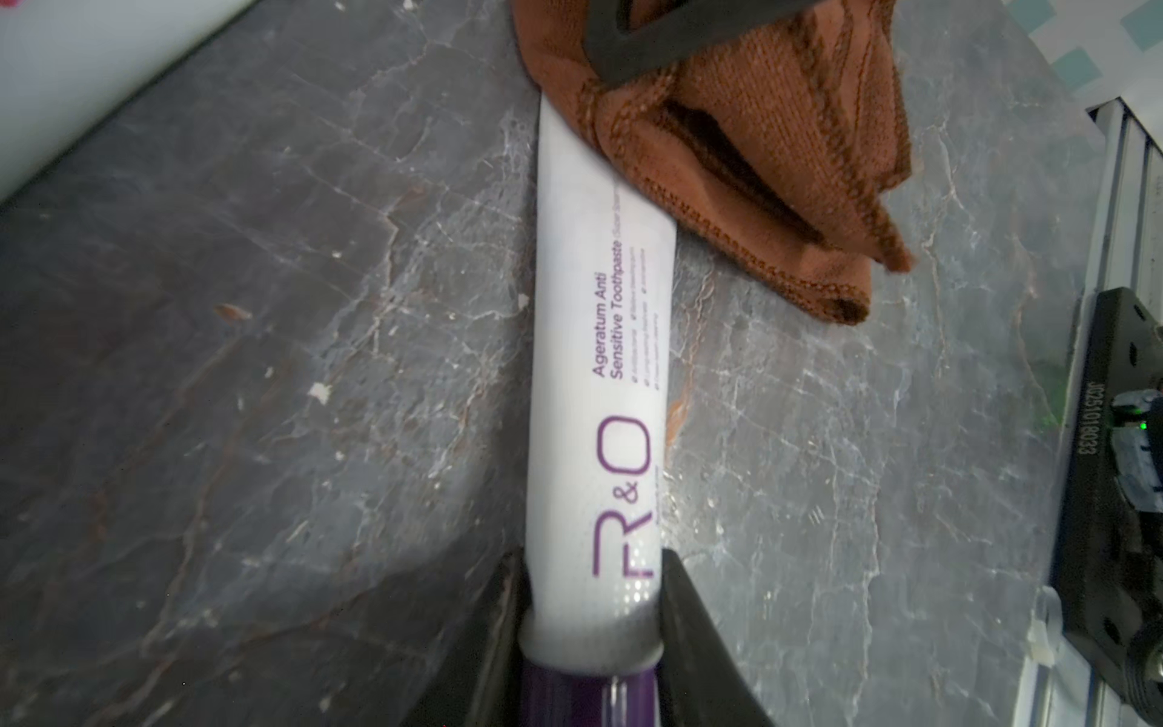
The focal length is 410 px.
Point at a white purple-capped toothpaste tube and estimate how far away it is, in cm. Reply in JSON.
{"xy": [591, 637], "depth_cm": 7.4}
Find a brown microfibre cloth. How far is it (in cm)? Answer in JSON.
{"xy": [761, 137], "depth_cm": 11.4}
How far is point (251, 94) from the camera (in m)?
0.10
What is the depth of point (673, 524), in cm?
11.6
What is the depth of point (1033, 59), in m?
0.29
